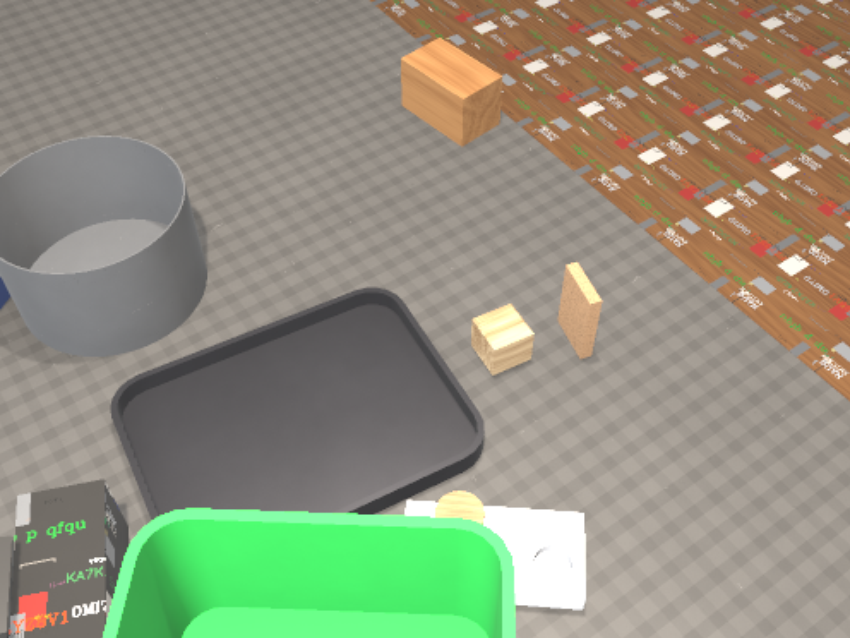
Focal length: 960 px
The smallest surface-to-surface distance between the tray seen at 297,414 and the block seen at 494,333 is 2.8 centimetres.
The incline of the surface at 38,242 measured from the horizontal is 89°.
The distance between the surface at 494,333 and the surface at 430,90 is 25.4 centimetres.
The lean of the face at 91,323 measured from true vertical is 0°.
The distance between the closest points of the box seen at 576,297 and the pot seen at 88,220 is 25.2 centimetres.
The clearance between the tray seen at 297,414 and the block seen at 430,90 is 18.1 centimetres.
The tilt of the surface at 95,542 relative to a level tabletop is 3°.
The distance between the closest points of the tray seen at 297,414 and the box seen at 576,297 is 8.7 centimetres.
